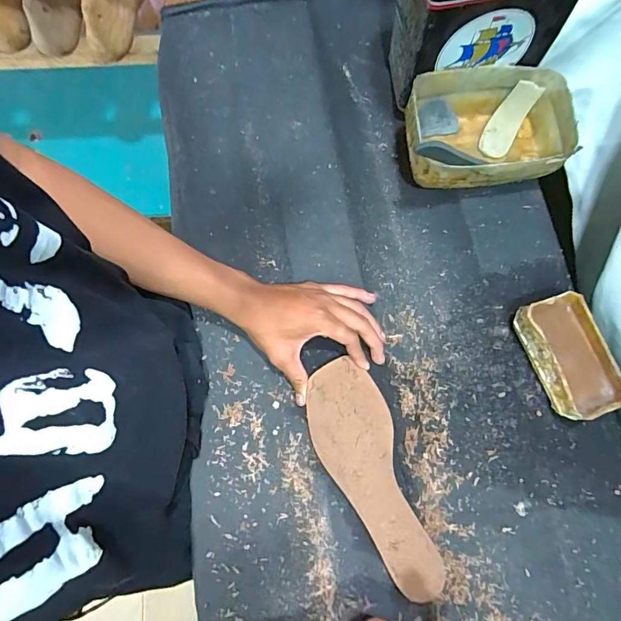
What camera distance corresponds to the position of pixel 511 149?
1.697 feet

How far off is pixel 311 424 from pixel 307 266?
182 mm

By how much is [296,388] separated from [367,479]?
0.118 metres

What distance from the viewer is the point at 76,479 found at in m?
0.254

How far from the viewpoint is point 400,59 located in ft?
1.659

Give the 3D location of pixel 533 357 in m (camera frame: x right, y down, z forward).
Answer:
(0.237, 0.050, 0.442)

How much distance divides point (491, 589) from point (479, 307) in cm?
30.1

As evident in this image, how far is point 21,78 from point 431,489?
1.057 metres

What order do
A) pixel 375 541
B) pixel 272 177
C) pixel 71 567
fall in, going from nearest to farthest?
pixel 71 567 < pixel 375 541 < pixel 272 177

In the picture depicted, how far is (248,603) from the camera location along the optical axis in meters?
0.409

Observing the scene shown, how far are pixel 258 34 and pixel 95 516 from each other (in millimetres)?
617

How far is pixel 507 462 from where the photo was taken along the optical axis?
1.468ft

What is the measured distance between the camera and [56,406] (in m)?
0.220

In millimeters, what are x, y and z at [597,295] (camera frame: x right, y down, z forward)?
(417, -21, 602)

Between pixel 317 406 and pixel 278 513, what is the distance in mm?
117

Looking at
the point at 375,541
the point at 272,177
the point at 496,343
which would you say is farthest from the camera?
the point at 272,177

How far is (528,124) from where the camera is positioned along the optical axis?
52.1 centimetres

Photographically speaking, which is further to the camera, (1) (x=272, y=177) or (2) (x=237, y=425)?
(1) (x=272, y=177)

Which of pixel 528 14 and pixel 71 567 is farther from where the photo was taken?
pixel 528 14

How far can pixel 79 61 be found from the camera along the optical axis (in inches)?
23.86

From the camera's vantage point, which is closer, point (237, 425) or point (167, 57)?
point (237, 425)

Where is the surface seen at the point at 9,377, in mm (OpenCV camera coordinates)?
(-148, 33, 204)

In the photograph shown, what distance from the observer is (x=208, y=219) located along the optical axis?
0.511 meters
